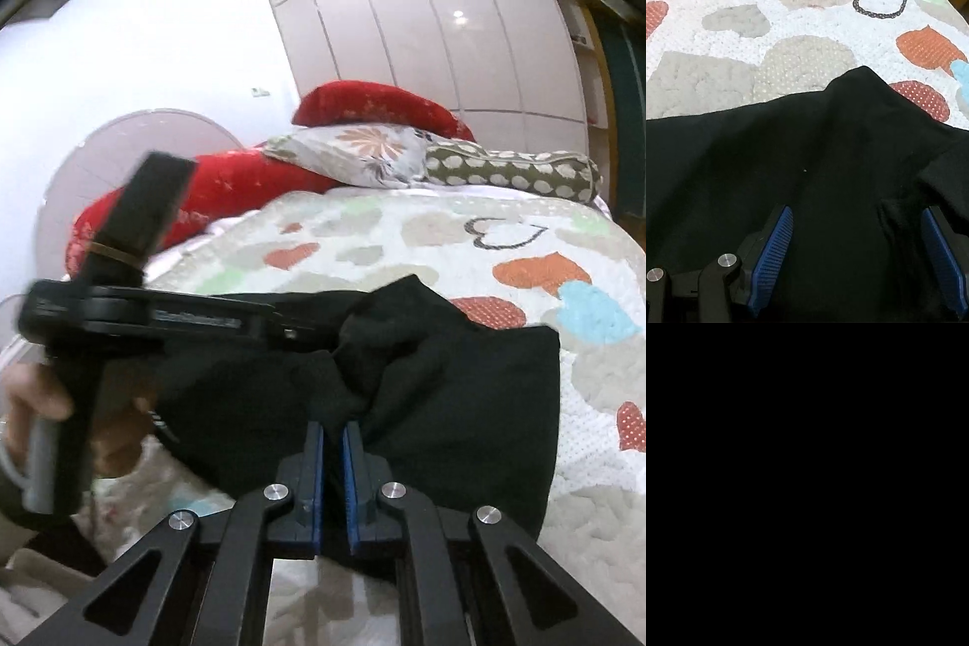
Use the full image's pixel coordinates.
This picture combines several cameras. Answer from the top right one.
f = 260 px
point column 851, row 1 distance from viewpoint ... 30 cm
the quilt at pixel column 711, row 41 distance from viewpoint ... 21 cm
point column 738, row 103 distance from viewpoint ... 18 cm
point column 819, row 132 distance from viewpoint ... 16 cm
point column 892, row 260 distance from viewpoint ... 14 cm
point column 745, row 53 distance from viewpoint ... 21 cm
